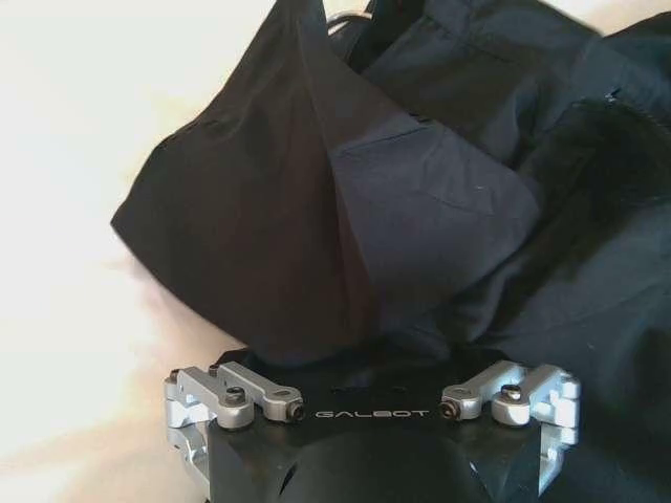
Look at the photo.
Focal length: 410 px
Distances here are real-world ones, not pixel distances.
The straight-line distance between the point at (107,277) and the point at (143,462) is 10.4 centimeters.
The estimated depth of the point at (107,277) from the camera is 23.2 centimeters.
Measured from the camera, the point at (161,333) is 21.3 centimeters away.
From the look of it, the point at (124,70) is 32.4 centimeters from the camera.
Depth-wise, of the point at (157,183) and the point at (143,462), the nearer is the point at (143,462).
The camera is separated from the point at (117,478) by 17.7 centimeters.
